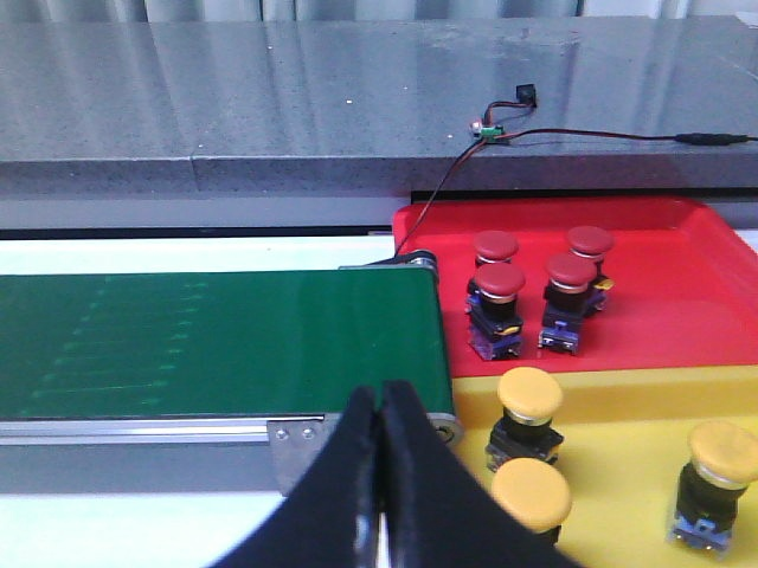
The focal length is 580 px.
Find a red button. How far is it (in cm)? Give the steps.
Pixel: (501, 278)
Edges: (475, 279), (524, 279)
Span in the image = 524 - 475 = 49 px
Physical span ≈ 3.5 cm
Distance from the camera = focal length * physical span / span in the image = 580 * 3.5 / 49 = 41.4 cm
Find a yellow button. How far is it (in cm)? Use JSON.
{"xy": [530, 488], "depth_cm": 28.8}
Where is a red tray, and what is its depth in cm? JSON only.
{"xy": [682, 301], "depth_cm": 52.6}
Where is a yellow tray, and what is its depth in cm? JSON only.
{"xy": [624, 423], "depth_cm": 41.4}
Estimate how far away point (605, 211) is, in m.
0.618
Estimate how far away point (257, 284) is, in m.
0.446
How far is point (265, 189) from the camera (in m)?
0.599
